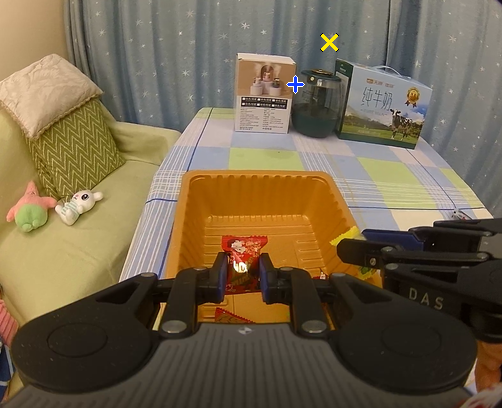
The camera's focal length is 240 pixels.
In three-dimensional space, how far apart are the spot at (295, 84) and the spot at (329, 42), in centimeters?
roughly 39.2cm

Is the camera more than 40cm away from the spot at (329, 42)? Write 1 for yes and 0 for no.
1

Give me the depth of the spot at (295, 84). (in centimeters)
roughly 52.1cm

